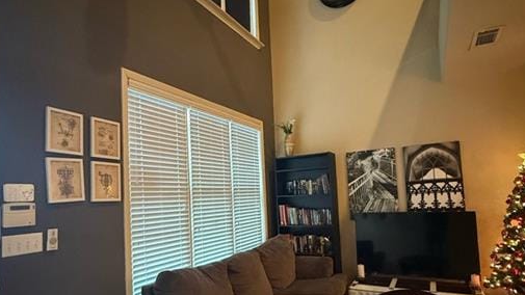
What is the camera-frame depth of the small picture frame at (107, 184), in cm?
231.2
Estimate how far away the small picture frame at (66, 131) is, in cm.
206.8
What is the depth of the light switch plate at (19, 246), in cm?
182.5
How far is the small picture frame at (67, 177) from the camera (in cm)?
205.3
